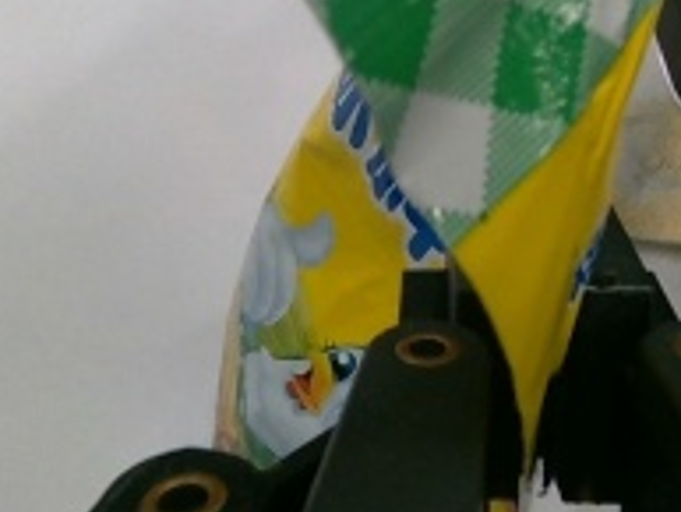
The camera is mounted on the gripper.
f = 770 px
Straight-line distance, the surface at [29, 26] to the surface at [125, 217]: 8.7 centimetres.
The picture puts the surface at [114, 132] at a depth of 26.2 centimetres.
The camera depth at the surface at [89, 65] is 27.4 centimetres.
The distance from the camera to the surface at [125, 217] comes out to 24.6 centimetres.
